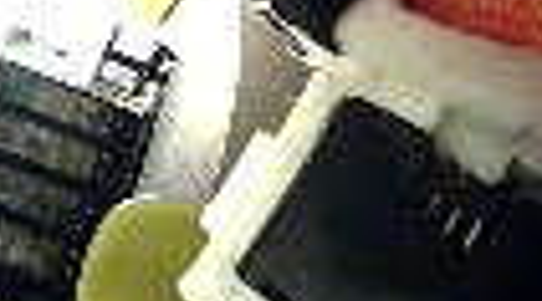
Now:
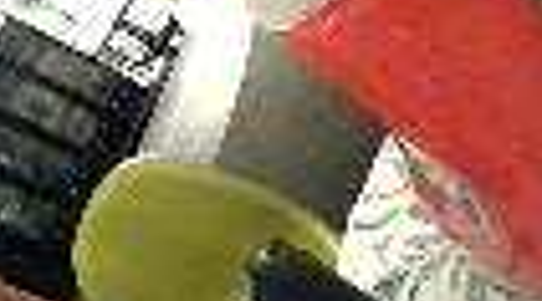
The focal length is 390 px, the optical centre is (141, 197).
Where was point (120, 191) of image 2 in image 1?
[120, 232]
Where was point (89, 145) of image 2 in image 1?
[89, 179]
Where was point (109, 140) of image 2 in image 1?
[110, 172]
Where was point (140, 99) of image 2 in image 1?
[136, 128]
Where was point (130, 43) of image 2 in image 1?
[122, 73]
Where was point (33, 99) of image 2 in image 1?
[30, 137]
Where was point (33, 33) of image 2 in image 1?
[25, 71]
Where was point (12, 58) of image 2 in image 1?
[8, 98]
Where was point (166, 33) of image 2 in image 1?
[155, 59]
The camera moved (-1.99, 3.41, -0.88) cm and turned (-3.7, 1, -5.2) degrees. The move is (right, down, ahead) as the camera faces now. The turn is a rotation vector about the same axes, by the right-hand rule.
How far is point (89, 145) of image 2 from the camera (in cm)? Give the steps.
Same point in image 1: (89, 179)
Lens distortion: small
Without the rotation = (89, 179) rotated by (3.7, -1, 5.2) degrees = (85, 149)
Parallax in x = 85 - 89 = -4 px, too small to triangulate
Depth ≈ 371.8 cm
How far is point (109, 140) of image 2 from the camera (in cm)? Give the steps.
Same point in image 1: (110, 172)
Lens distortion: small
Without the rotation = (110, 172) rotated by (3.7, -1, 5.2) degrees = (106, 144)
Parallax in y = 144 - 140 = 4 px, too small to triangulate
Depth ≈ 375.1 cm
